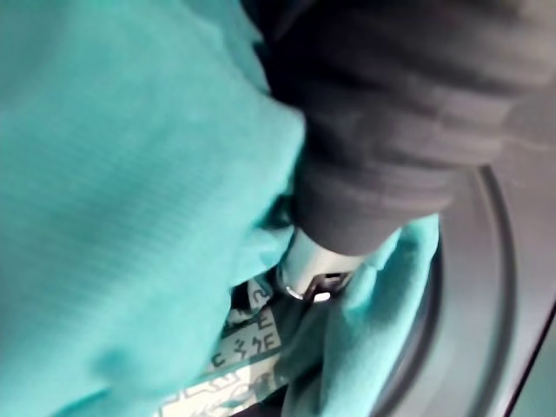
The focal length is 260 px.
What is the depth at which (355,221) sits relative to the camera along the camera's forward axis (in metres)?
0.073

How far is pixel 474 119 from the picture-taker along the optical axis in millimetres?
60

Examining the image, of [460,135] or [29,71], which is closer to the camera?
[29,71]

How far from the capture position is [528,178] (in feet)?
0.495

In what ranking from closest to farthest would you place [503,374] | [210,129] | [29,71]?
[29,71], [210,129], [503,374]

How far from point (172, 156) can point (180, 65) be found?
18 mm

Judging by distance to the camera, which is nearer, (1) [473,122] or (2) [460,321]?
(1) [473,122]

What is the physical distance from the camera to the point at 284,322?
98 mm

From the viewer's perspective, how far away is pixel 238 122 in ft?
0.194

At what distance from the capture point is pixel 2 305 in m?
0.037

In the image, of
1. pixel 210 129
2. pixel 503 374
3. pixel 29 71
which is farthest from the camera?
pixel 503 374

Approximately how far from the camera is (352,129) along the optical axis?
0.198ft

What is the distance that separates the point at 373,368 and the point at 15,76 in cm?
11.3

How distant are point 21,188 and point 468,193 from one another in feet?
0.664

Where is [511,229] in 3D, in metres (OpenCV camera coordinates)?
(0.133, 0.008, 0.152)

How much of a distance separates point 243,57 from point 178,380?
75 millimetres

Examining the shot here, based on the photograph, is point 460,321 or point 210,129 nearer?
point 210,129

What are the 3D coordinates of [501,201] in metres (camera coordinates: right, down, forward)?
(0.128, -0.008, 0.153)

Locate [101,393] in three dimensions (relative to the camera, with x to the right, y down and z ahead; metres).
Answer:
(-0.035, 0.034, 0.051)

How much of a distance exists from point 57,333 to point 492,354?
7.85 inches

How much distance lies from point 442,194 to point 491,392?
0.489 ft

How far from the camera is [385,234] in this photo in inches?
3.06

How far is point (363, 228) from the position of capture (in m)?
0.075
